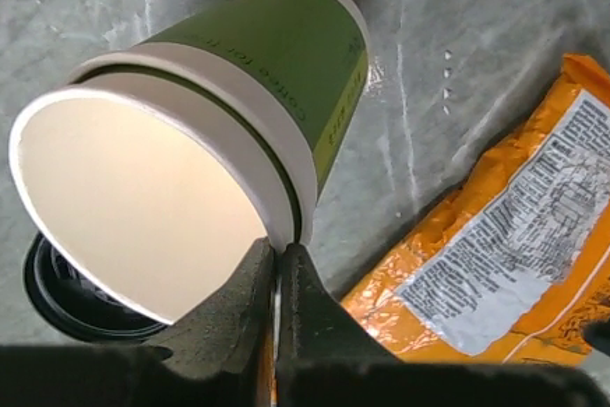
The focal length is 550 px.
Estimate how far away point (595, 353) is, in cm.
37.3
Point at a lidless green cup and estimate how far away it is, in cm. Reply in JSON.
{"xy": [162, 167], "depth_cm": 18.0}
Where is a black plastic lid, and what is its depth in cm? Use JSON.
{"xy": [66, 300], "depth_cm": 30.6}
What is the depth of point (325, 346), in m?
0.079
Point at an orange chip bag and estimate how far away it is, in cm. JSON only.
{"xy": [596, 206], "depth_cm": 27.9}
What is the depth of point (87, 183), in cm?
17.0
